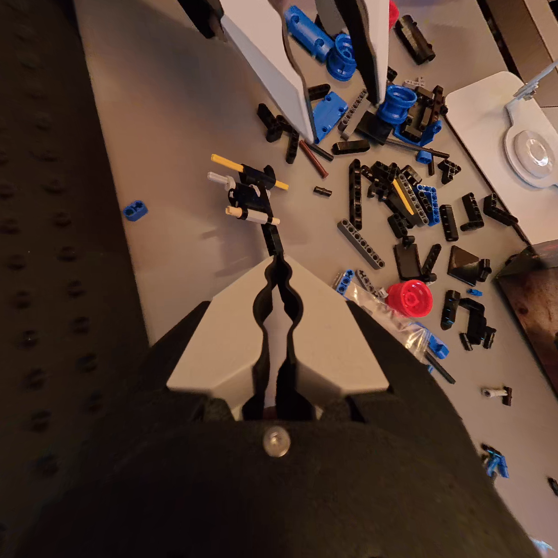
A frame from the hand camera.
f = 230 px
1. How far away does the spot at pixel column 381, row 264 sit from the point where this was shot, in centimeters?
approx. 20.7 centimeters
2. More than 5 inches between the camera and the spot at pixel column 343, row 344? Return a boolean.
false
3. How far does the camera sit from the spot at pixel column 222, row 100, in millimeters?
approx. 205 millimeters
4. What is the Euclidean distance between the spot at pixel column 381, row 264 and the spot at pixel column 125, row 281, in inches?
approx. 7.8 inches
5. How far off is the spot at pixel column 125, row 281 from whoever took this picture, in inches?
approx. 5.9 inches
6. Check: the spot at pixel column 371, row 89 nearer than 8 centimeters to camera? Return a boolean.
false
